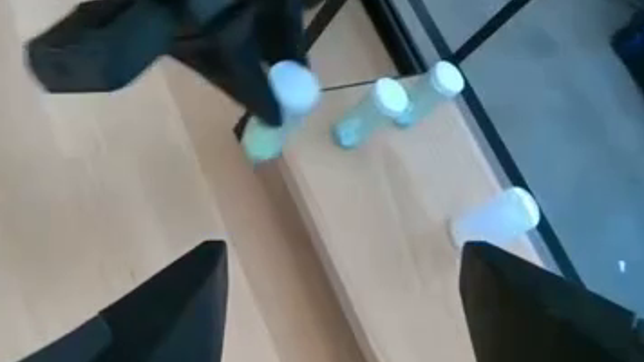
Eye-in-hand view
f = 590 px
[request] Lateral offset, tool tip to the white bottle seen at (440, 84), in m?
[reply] It's 0.106m right.
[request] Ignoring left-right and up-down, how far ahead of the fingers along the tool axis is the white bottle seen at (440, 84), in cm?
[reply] It's 33.8cm.
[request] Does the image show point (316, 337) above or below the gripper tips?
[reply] In the image, point (316, 337) is below the gripper tips.
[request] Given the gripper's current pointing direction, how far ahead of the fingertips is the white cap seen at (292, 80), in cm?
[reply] About 19.0cm along the axis.
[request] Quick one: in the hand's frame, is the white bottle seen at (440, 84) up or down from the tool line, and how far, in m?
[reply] It's 0.032m down.
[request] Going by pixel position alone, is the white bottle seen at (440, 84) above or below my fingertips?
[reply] The white bottle seen at (440, 84) appears above the fingertips in the picture.
